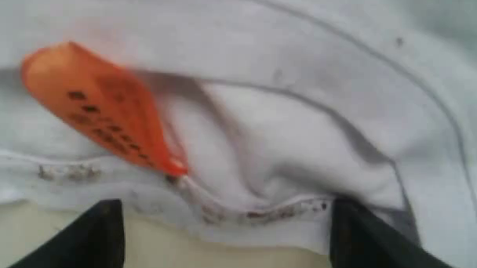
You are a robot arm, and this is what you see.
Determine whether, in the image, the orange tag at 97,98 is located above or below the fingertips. above
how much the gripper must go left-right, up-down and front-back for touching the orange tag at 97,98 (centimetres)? 2.4 cm left, 5.3 cm up, 3.7 cm back
